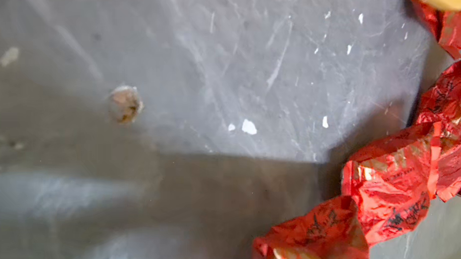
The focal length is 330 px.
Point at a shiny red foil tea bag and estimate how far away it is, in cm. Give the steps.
Position in the image: (388, 175)
Opposite edges: (382, 138), (418, 223)
Size in pixels = sqrt((418 - 382)^2 + (223 - 138)^2) = 92 px
Actual size ≈ 5.5 cm
Depth = focal length * actual size / size in pixels = 330 * 5.5 / 92 = 19.7 cm
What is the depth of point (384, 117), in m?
0.226
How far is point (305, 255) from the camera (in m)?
0.113
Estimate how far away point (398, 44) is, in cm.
22.1
